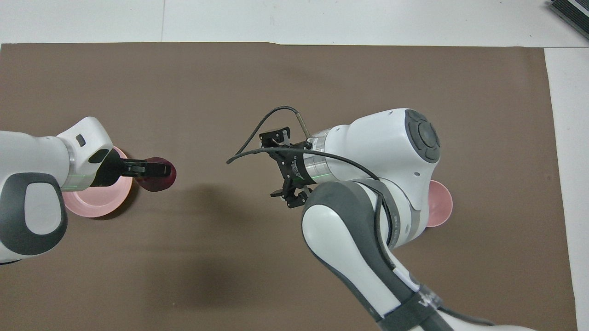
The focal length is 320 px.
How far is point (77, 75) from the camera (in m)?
0.92
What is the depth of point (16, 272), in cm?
82.3
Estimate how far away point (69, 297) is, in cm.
81.7
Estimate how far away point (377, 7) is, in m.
0.96
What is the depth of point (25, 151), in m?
0.43
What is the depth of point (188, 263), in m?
0.84
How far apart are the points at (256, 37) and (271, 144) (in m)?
0.48
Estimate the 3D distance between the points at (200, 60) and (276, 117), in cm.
28.4
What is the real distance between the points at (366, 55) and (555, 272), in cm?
78.9
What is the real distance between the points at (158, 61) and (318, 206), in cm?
79.4
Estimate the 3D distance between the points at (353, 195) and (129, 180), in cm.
72.5
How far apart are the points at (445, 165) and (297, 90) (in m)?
0.47
